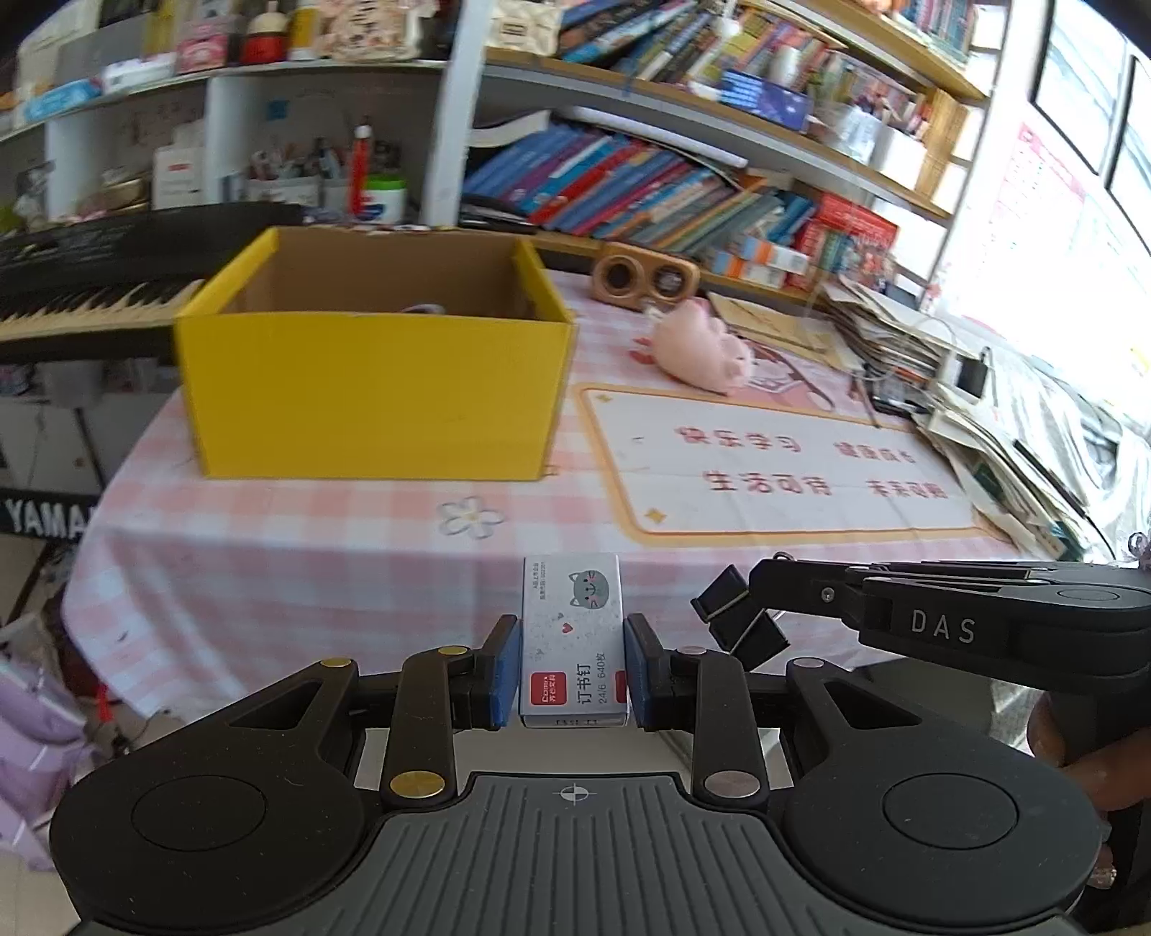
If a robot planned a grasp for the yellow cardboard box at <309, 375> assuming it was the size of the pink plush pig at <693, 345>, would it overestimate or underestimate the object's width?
underestimate
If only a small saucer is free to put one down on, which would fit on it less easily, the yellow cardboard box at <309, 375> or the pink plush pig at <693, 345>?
the yellow cardboard box
